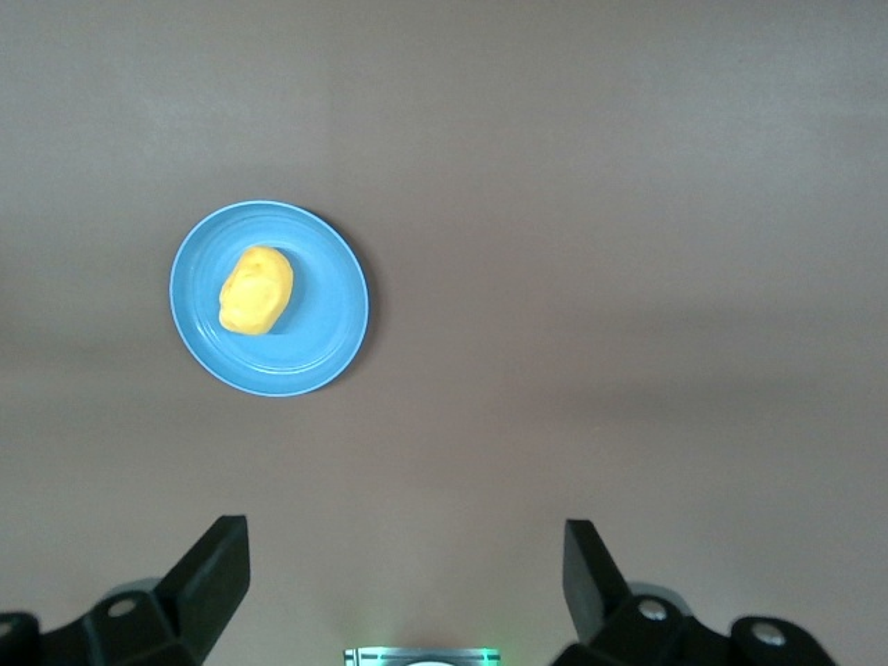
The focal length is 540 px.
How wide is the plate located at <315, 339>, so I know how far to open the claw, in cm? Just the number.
19.9
